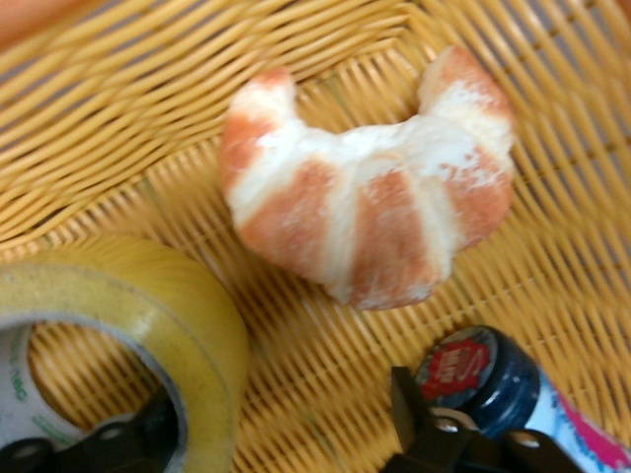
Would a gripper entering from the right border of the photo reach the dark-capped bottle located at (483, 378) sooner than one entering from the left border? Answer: Yes
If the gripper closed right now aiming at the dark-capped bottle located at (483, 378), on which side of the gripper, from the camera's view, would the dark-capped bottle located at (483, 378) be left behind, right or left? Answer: Right
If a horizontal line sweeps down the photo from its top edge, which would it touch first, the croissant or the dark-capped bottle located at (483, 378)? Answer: The croissant
